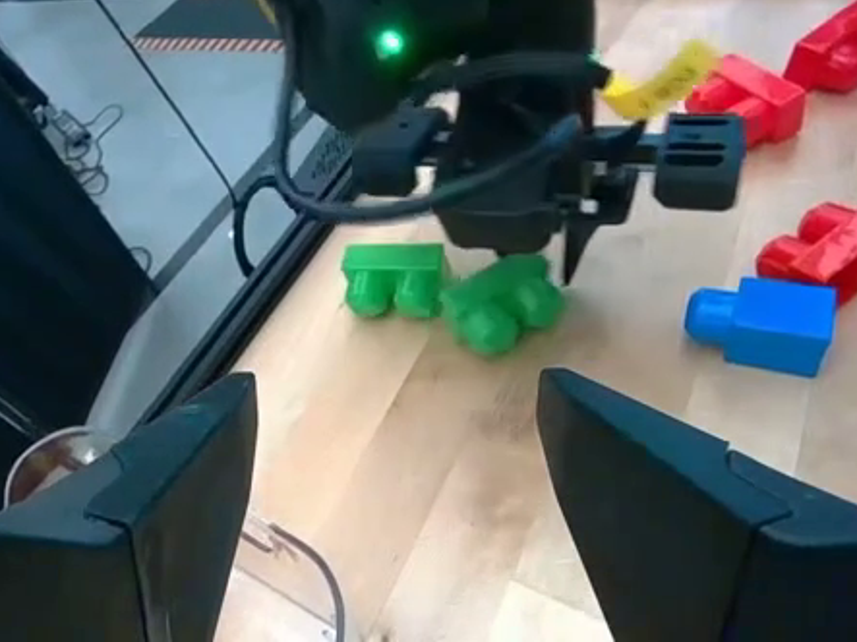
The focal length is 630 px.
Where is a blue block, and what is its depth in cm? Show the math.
Pixel: (768, 321)
Edge pixels: (754, 365), (765, 279)
Size in the image = √((765 − 754)² + (365 − 279)²) = 87 px
Physical size ≈ 4.2 cm
Depth = focal length × physical size / size in the image = 630 × 4.2 / 87 = 30.4 cm
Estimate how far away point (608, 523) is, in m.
0.083
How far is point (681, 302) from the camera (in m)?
0.346
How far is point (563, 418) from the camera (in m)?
0.096
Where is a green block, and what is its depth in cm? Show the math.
Pixel: (505, 302)
Edge pixels: (453, 333), (548, 280)
Size in the image = √((548 − 453)² + (333 − 280)²) = 109 px
Physical size ≈ 6.0 cm
Depth = focal length × physical size / size in the image = 630 × 6.0 / 109 = 34.7 cm
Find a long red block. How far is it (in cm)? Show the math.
Pixel: (743, 89)
Edge pixels: (710, 78), (798, 131)
Size in the image = √((798 − 710)² + (131 − 78)²) = 103 px
Physical size ≈ 6.3 cm
Depth = focal length × physical size / size in the image = 630 × 6.3 / 103 = 38.5 cm
